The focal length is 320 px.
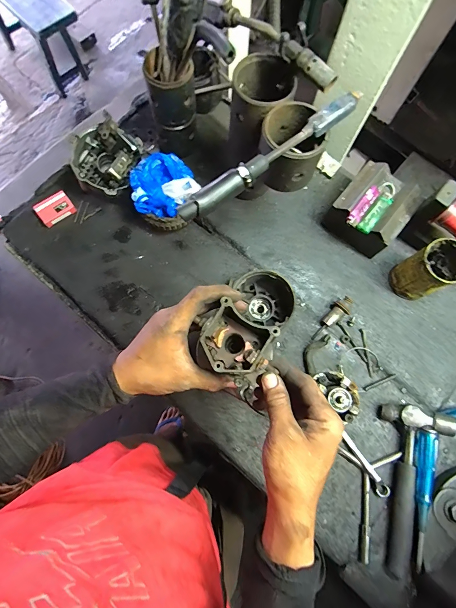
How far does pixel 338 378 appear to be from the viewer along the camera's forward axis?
44.1 centimetres

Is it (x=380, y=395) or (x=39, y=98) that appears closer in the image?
(x=380, y=395)

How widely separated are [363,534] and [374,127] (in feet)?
3.502

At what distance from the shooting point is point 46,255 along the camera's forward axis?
2.059ft

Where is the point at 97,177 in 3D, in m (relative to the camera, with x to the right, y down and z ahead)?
(-0.258, -0.250, 0.636)

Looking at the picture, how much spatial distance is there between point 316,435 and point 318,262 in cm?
40.2

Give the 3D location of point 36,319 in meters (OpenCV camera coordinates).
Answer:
(-0.849, 0.069, 1.426)

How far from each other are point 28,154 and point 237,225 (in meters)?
2.058

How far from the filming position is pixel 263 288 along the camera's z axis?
0.437m

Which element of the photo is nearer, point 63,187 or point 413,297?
point 413,297

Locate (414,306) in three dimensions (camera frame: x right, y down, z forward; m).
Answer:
(0.356, 0.005, 0.613)

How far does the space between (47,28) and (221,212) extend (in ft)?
6.181

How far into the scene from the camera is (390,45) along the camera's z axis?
0.567 metres

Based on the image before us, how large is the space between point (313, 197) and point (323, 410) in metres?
0.481

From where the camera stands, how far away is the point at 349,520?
51.4cm

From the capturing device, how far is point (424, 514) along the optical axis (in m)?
0.485

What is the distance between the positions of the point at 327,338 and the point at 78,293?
466mm

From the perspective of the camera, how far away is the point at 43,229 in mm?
640

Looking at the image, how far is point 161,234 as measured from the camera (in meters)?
0.644

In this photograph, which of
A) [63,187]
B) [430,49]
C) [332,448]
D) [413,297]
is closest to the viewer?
[332,448]

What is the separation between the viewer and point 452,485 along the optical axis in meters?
0.505

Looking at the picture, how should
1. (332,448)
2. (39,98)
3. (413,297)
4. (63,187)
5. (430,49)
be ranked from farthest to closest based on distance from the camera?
(39,98) > (430,49) > (63,187) > (413,297) > (332,448)

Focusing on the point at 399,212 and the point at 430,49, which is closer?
the point at 399,212
